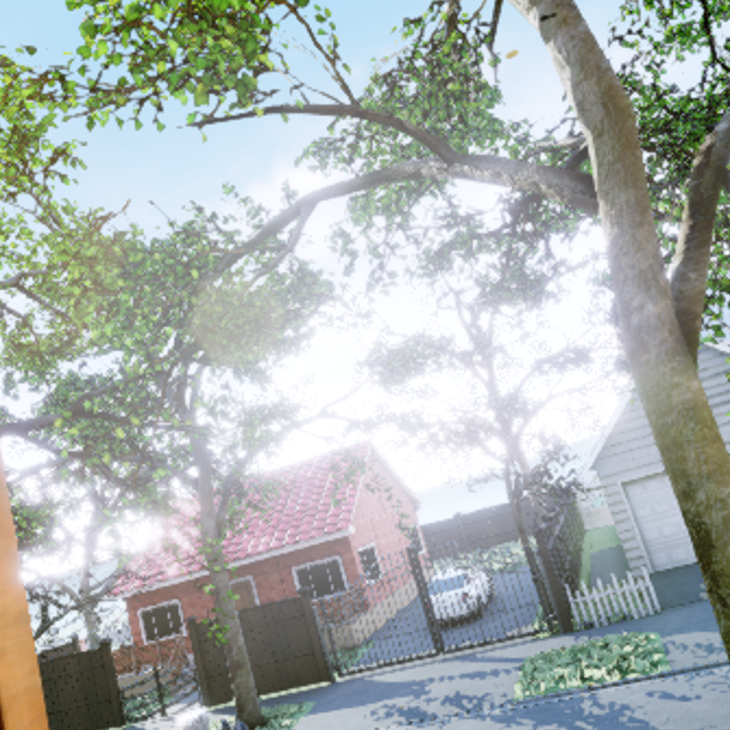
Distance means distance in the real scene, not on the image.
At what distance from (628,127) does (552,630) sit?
15.0 m

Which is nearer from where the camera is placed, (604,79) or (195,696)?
(604,79)

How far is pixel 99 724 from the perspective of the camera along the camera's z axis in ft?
70.2

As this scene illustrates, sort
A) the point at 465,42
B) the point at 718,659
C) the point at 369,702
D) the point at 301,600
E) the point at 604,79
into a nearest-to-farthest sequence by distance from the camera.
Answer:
the point at 604,79
the point at 465,42
the point at 718,659
the point at 369,702
the point at 301,600

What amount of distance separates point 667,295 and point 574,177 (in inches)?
53.9

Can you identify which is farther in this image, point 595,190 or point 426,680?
point 426,680

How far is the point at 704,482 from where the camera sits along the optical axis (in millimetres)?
5148

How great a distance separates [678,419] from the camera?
206 inches

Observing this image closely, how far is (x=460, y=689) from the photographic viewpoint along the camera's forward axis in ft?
50.9

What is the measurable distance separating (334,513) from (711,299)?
732 inches

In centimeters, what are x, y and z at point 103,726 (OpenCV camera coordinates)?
(-807, 1112, 2133)

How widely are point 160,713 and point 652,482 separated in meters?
16.3

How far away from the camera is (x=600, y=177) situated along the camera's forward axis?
5.70 m

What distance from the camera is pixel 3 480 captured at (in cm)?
120

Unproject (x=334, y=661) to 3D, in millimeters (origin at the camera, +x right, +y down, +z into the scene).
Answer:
(-964, 9110, 21509)

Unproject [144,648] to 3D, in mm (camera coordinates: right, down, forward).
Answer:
(-8061, 10333, 25324)

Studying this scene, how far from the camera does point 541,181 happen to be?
6369mm

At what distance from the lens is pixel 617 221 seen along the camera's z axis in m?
5.56

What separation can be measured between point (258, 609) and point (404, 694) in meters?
5.56

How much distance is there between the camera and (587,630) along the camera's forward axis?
1726cm

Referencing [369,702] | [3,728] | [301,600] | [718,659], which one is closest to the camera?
[3,728]

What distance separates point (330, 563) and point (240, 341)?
15.3 metres

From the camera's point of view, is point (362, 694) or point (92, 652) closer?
point (362, 694)
